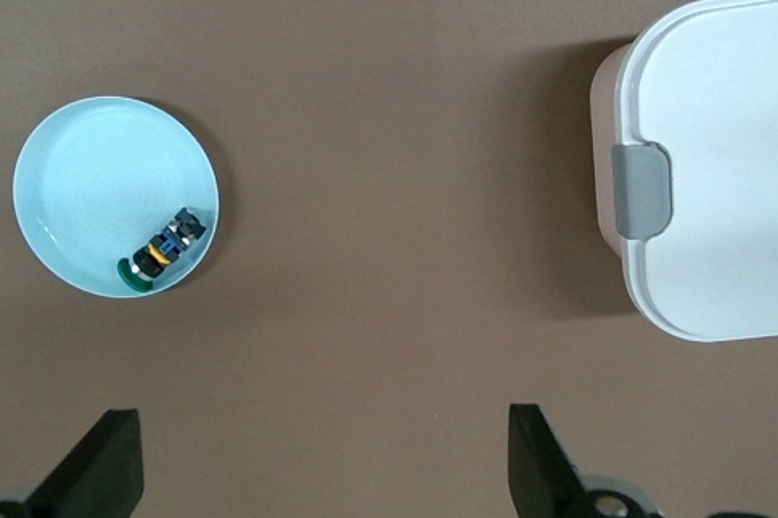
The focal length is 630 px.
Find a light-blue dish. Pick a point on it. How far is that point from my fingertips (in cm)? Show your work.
Where the fingertips would meet: at (329, 418), depth ≈ 16.4 cm
Light-blue dish: at (111, 166), depth ≈ 56.6 cm
Forward = object depth − fingertip depth = 56.6 − 16.4 = 40.2 cm
Right of the fingertips ≈ -22.3 cm
Down from the fingertips ≈ -7.7 cm
Straight-line distance = √(forward² + right² + down²) = √(40.2² + (-22.3)² + (-7.7)²) = 46.6 cm
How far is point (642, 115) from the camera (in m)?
0.41
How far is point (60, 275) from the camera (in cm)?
56.6
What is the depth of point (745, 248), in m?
0.42
